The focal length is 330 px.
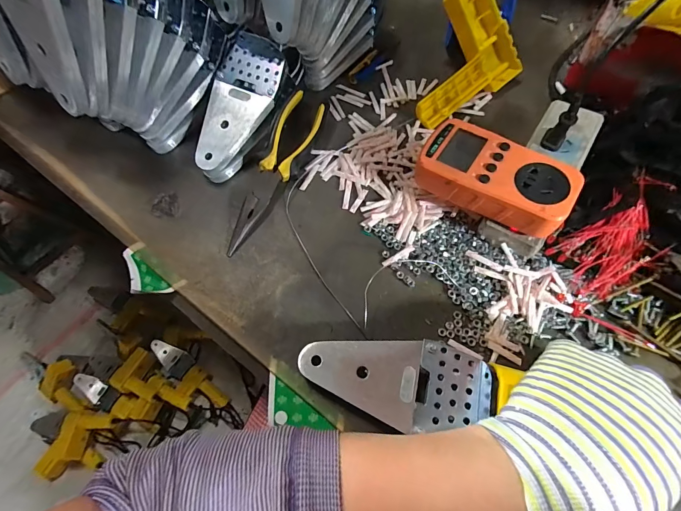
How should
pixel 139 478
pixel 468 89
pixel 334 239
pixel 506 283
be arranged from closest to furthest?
pixel 139 478 → pixel 506 283 → pixel 334 239 → pixel 468 89

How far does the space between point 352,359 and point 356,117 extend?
0.269 meters

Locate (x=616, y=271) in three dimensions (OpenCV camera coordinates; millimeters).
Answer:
(243, 14, 292)

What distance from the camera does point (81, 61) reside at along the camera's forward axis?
25.4cm

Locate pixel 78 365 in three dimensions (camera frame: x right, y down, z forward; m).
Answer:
(-0.753, 0.316, 0.954)

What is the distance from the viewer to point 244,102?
0.335 meters

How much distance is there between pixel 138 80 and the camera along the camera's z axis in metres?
0.295

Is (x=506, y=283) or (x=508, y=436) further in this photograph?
(x=506, y=283)

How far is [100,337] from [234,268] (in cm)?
97.8

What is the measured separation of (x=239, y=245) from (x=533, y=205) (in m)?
0.257

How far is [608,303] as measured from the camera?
11.76 inches

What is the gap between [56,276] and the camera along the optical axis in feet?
3.633

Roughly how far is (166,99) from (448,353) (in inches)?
13.78

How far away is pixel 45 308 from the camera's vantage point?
1.075 metres

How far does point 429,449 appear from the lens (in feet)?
0.623

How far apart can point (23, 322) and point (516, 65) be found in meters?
1.448

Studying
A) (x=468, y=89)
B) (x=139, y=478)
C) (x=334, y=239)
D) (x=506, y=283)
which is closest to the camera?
(x=139, y=478)

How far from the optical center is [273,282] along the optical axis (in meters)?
0.305

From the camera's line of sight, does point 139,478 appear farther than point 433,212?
No

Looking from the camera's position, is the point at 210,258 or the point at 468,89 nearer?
the point at 210,258

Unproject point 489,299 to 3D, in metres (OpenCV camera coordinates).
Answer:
(0.131, 0.038, 0.291)

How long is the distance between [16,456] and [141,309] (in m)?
0.505

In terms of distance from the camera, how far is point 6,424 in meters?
0.928
